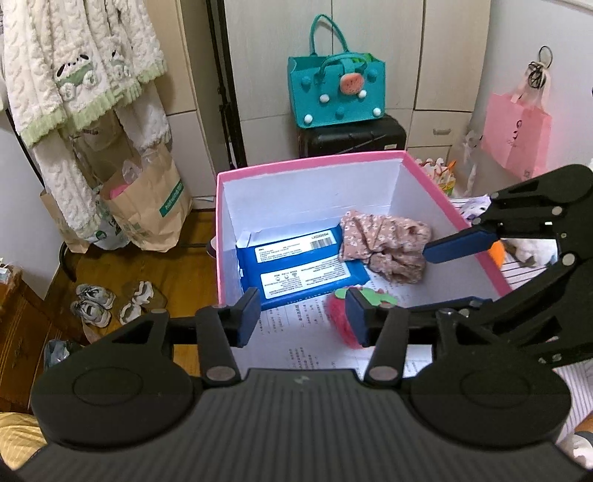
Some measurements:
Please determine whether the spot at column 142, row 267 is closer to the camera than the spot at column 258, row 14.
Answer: No.
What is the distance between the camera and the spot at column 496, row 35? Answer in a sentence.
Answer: The spot at column 496, row 35 has a depth from the camera of 726 mm.
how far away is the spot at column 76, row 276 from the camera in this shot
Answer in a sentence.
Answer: The spot at column 76, row 276 appears at a camera distance of 1056 mm.
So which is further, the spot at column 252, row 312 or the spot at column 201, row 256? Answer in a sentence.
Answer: Comparing the spot at column 252, row 312 with the spot at column 201, row 256, the object at greater depth is the spot at column 201, row 256.
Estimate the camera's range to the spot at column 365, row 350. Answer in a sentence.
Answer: The distance from the camera to the spot at column 365, row 350 is 245 mm.
